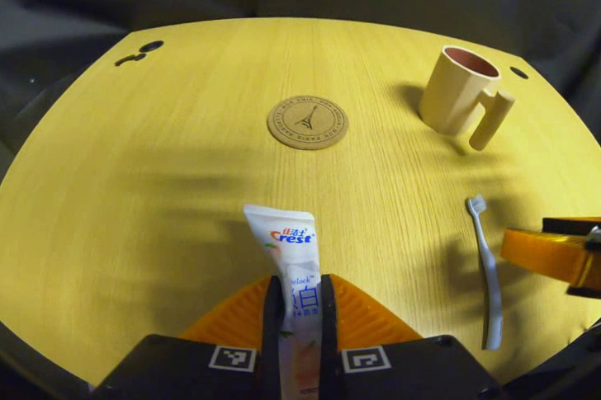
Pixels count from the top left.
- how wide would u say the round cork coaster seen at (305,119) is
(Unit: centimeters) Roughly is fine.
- 9 centimeters.
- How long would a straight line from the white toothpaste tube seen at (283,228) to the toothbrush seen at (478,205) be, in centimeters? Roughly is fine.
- 22 centimeters.
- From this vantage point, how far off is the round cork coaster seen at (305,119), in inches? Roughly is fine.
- 12 inches.
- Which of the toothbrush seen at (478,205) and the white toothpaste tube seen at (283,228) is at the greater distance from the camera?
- The toothbrush.
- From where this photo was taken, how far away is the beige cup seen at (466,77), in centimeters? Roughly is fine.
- 22 centimeters.
